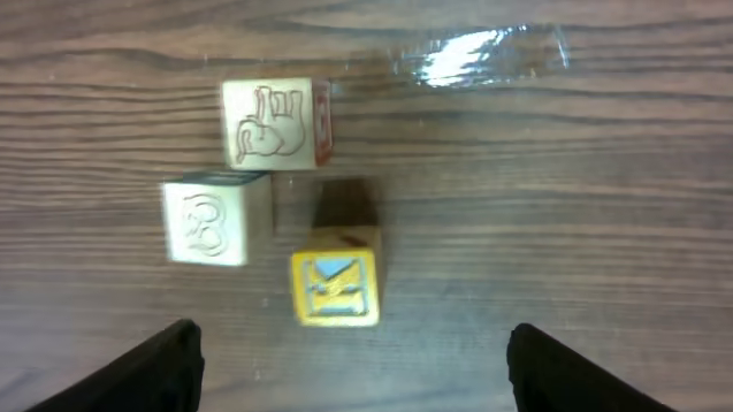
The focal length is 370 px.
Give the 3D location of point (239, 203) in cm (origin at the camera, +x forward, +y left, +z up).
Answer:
(13.3, 4.5, 0.1)

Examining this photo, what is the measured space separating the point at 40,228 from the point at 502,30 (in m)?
0.225

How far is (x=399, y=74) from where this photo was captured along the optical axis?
144 millimetres

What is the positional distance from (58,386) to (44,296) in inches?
2.13

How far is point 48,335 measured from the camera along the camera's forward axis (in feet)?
0.636

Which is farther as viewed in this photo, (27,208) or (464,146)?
(27,208)

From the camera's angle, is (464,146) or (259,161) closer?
(259,161)

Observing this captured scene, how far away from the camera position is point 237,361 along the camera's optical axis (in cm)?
18.5

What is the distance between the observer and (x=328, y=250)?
0.437 ft

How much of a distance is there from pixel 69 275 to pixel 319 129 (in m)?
0.155

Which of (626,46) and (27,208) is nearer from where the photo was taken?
(626,46)

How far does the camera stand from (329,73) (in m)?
0.147

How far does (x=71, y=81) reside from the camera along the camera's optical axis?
0.520 feet

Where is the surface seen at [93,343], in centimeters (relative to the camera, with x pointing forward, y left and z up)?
(19.2, 14.2, -7.2)

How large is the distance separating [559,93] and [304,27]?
10.0 centimetres

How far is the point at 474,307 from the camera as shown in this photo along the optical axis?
16.4 cm

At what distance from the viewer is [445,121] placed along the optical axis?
14.6 cm

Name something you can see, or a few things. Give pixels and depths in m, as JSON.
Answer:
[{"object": "wooden block", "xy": [269, 123], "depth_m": 0.123}]
